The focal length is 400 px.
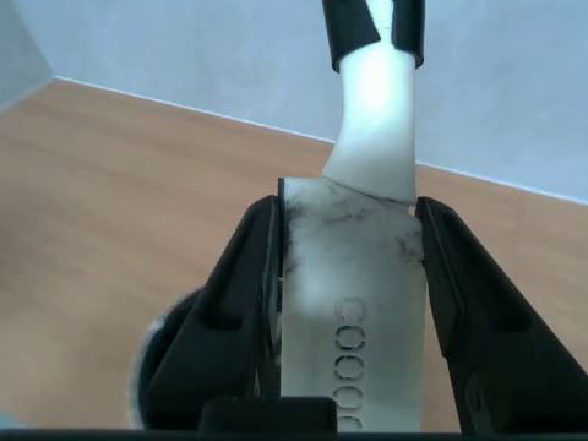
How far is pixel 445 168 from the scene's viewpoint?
69.5 cm

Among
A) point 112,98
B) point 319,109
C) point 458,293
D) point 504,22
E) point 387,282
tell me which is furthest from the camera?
point 112,98

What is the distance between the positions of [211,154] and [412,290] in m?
0.73

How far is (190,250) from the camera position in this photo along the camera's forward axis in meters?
0.64

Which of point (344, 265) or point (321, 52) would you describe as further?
point (321, 52)

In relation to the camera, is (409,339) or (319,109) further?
(319,109)

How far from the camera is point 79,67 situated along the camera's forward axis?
3.251ft

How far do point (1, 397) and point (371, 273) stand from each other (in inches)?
22.87

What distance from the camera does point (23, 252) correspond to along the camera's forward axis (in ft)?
2.23

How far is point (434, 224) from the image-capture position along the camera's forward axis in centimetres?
11.4

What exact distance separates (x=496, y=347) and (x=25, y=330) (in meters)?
0.66

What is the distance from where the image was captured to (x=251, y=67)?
0.74 m

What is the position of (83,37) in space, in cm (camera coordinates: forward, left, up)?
(90.2, 45.9, 40.2)

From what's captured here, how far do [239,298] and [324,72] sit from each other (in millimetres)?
647

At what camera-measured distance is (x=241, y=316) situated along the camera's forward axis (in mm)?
85

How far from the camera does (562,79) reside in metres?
0.51

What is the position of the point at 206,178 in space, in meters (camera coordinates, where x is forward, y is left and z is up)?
(0.757, 0.162, 0.079)

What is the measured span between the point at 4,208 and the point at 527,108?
90.9cm

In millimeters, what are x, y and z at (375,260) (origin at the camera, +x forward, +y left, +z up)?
(122, -25, -12)

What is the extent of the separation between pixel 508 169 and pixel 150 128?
0.73 metres

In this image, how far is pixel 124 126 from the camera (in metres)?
0.92

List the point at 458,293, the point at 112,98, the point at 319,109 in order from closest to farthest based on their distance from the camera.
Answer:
the point at 458,293, the point at 319,109, the point at 112,98

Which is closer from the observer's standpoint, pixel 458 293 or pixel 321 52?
pixel 458 293
